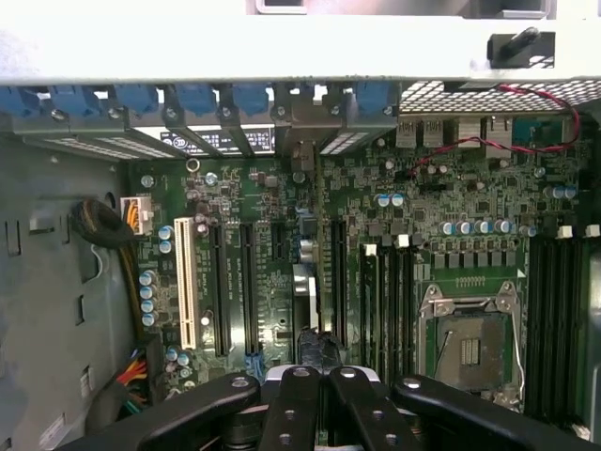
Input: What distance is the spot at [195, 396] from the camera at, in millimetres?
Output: 93 mm.
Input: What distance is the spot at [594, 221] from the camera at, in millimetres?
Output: 261 mm.
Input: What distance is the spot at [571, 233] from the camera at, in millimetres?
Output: 246 mm.
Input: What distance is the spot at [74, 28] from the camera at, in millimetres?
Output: 94 mm.
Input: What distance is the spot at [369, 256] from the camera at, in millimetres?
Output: 238 mm.
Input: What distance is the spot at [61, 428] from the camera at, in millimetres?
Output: 170 mm.
